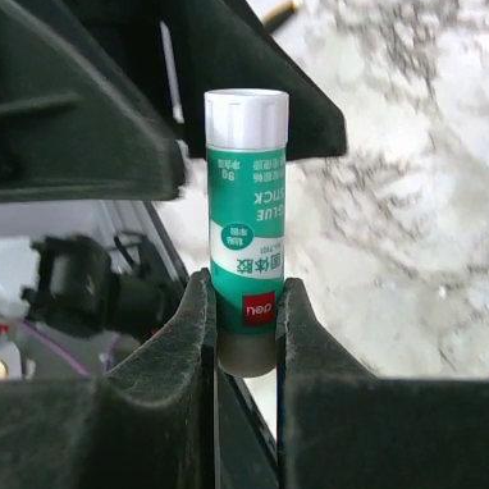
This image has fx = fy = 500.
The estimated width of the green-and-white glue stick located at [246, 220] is 18 mm.
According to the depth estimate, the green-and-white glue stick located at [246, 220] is 116 mm from the camera.
